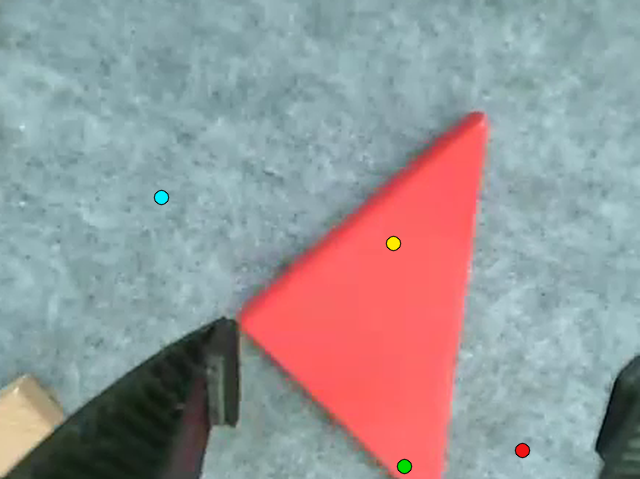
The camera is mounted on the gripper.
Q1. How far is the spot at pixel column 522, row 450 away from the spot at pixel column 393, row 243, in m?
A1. 0.066 m

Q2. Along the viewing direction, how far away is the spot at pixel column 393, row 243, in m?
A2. 0.141 m

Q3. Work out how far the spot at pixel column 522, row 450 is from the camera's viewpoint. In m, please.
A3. 0.167 m

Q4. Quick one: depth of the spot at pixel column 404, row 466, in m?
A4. 0.159 m

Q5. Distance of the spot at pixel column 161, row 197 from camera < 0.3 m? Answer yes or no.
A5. yes

